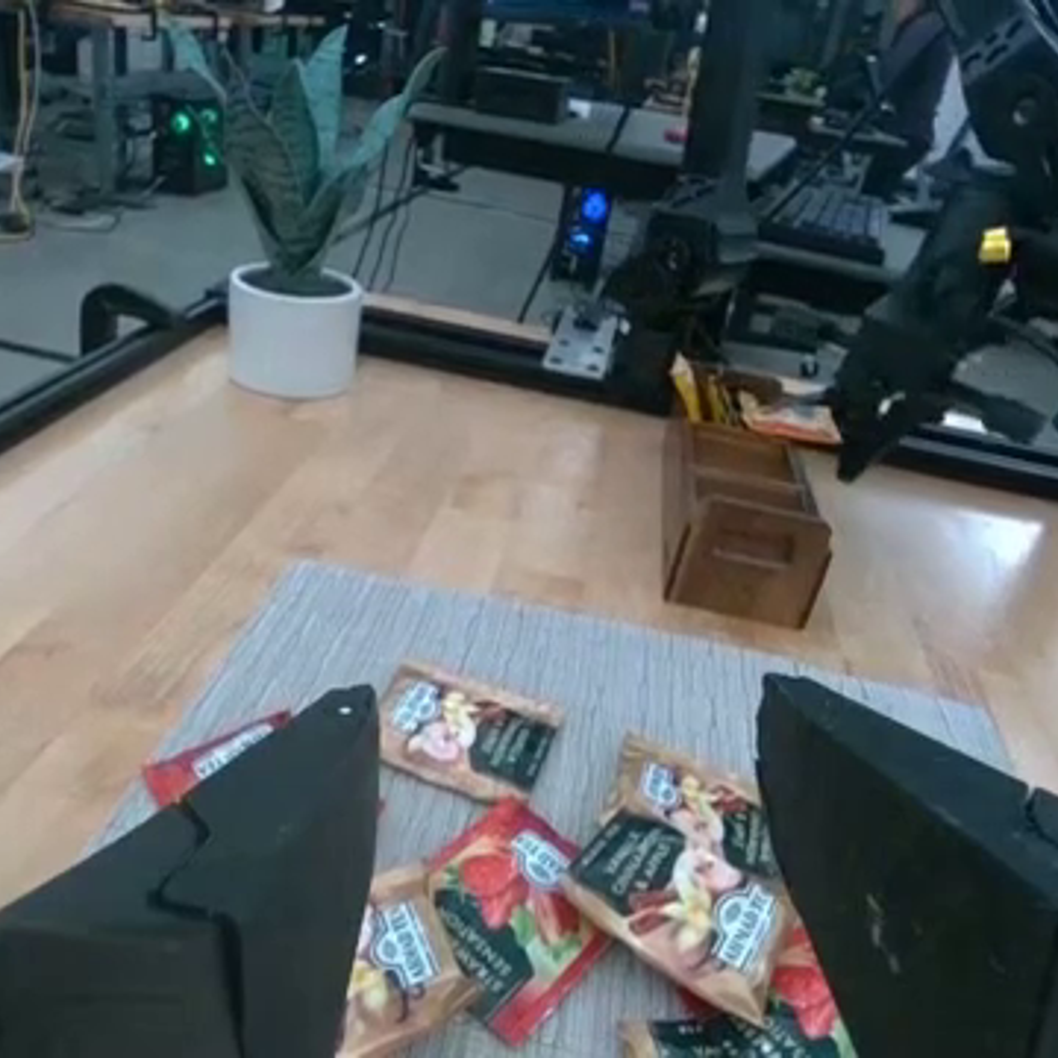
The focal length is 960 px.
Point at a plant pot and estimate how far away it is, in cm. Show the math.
Location: (292, 333)
Opposite edges: (232, 328), (357, 339)
Apparent span = sqrt((357 - 232)**2 + (339 - 328)**2) = 125 px
True span ~ 8.9 cm
Depth = focal length * true span / apparent span = 960 * 8.9 / 125 = 68.4 cm
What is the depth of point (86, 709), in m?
0.377
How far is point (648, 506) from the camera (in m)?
0.610
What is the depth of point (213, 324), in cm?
77.3
